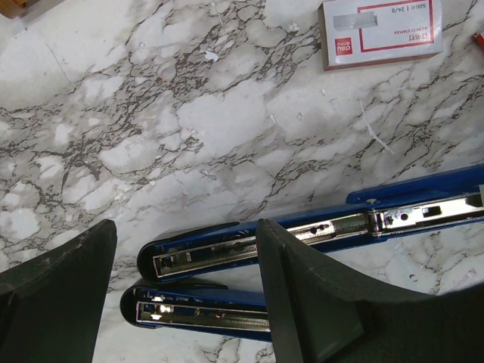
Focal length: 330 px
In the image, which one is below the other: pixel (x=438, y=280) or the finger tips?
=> In the image, pixel (x=438, y=280) is below the finger tips.
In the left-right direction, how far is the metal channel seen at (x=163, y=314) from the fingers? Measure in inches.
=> Close to 0.7 inches left.
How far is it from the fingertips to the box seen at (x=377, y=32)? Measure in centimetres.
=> Around 16.5 centimetres, I'd say.
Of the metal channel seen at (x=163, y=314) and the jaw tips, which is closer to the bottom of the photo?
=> The metal channel seen at (x=163, y=314) is closer to the bottom edge than the jaw tips.
